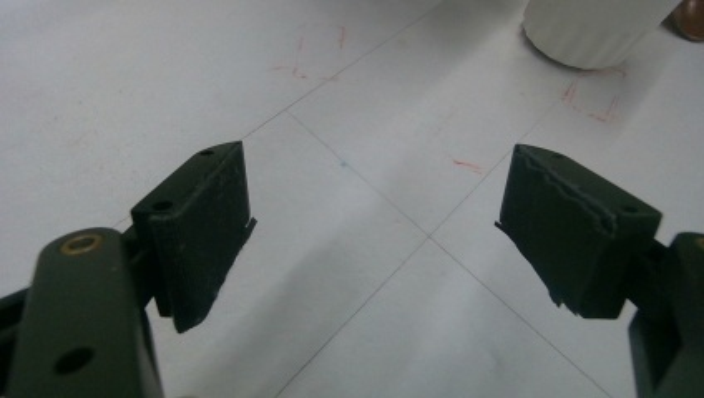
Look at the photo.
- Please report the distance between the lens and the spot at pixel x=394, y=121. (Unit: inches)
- around 7.0 in
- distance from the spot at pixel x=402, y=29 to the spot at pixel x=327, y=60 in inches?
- around 2.0 in
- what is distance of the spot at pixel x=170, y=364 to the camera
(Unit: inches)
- around 4.9 in
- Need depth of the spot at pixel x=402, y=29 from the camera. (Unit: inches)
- around 8.2 in
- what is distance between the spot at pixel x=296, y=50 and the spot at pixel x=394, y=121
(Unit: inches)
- around 2.8 in
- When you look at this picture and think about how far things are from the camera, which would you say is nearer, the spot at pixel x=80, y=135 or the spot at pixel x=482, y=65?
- the spot at pixel x=80, y=135
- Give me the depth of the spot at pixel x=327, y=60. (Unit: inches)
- around 7.7 in
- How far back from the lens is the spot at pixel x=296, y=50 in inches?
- around 7.8 in
